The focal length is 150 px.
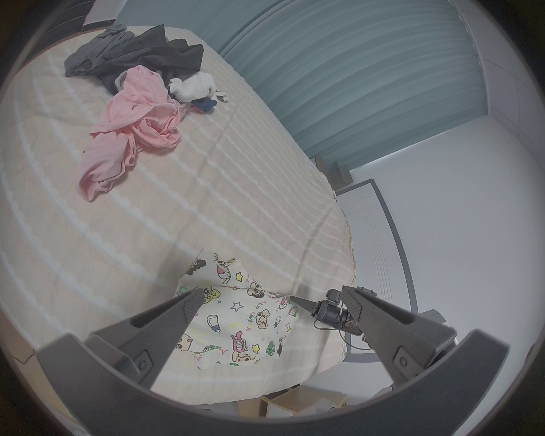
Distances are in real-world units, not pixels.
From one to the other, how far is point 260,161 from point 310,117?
1.03 meters

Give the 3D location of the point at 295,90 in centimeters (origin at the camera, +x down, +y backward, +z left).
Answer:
(-110.3, -101.1, -20.4)

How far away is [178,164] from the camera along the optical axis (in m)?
0.29

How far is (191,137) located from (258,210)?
0.29 m

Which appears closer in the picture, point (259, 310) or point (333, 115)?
point (259, 310)

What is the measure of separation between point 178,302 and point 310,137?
1.62m

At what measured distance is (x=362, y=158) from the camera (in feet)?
4.74

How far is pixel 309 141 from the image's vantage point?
1402mm

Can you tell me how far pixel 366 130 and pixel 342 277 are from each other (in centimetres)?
141.1

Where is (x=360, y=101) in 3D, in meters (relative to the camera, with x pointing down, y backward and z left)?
(-1.044, -0.972, -0.785)

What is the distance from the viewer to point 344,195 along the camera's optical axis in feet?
4.66

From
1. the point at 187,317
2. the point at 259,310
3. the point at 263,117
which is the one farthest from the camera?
the point at 263,117

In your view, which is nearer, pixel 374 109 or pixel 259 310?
pixel 259 310

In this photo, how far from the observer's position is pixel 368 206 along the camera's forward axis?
3.838ft

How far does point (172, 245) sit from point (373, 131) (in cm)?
179.0

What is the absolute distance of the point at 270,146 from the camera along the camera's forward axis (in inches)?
27.85

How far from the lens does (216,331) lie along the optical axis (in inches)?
8.31

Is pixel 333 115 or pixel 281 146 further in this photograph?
pixel 333 115

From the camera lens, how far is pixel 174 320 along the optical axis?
0.06 meters

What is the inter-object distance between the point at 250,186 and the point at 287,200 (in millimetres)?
219

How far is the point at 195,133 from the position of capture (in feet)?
1.16

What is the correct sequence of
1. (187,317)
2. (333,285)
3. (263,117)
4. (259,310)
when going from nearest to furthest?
(187,317), (259,310), (333,285), (263,117)

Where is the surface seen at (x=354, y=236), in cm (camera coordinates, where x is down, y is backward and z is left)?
(15.0, -110.3, -67.6)
